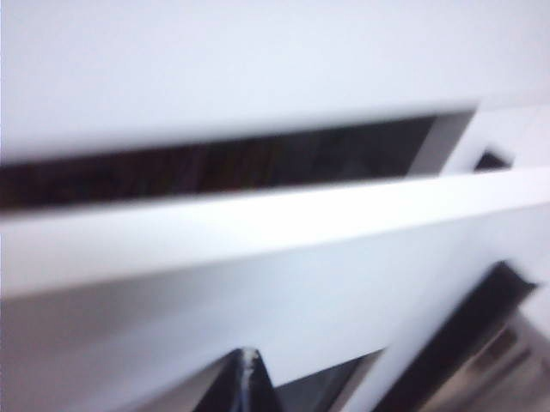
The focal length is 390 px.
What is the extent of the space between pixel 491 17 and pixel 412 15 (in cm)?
4.4

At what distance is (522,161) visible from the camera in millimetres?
249

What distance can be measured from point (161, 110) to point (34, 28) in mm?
30

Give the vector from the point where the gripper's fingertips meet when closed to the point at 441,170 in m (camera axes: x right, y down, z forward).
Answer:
(0.094, -0.058, 0.114)

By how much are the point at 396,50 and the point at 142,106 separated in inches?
3.19

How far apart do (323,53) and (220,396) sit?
0.299 feet

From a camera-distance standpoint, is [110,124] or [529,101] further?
[529,101]

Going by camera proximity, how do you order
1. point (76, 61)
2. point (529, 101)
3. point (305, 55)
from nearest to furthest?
point (76, 61) < point (305, 55) < point (529, 101)

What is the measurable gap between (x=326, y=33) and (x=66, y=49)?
6.4 centimetres

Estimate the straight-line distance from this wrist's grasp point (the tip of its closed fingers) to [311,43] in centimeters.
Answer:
8.5

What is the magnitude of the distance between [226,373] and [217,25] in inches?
3.10

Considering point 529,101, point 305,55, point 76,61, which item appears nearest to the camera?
point 76,61

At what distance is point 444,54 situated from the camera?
139mm

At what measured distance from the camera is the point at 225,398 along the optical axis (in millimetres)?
78

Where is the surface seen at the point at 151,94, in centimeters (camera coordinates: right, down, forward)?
(-3.1, -2.7, 9.3)

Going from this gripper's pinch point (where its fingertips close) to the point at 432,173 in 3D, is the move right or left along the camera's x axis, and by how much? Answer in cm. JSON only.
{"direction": "right", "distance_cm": 9.1}

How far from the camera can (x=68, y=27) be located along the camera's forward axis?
0.077 m

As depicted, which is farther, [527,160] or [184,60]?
[527,160]

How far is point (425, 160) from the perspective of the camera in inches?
8.53

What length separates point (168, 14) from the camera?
8.4 cm

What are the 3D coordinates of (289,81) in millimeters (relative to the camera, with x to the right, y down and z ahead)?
(2, -36, 111)

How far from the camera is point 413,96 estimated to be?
0.476 ft

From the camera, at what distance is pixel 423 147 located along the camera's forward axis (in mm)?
218

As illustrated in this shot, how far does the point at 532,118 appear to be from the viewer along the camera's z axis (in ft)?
0.723

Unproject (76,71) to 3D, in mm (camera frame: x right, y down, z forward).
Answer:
(-43, -28, 81)
